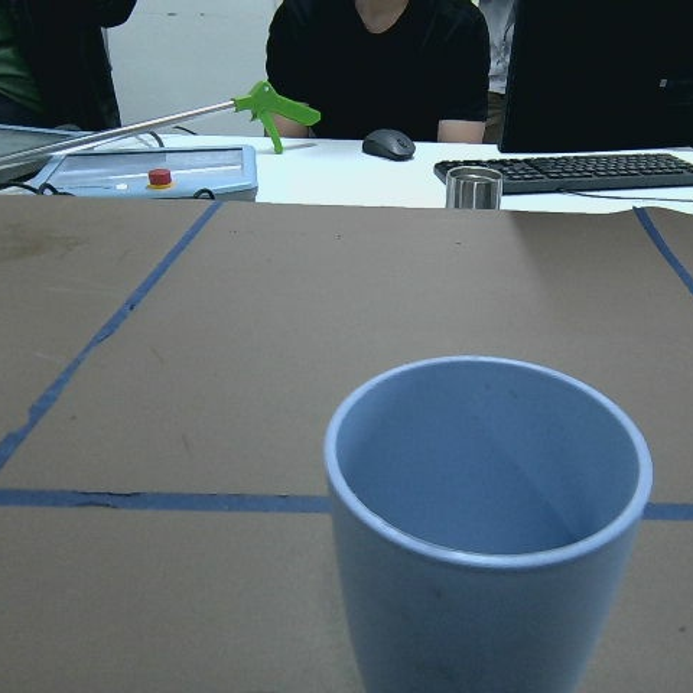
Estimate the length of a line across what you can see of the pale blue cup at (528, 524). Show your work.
True span ~ 6.6 cm
Edge pixels: (334, 524), (637, 524)
Apparent span = 637 - 334 = 303 px
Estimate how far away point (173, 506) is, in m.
0.287
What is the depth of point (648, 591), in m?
0.256
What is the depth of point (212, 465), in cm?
31.0
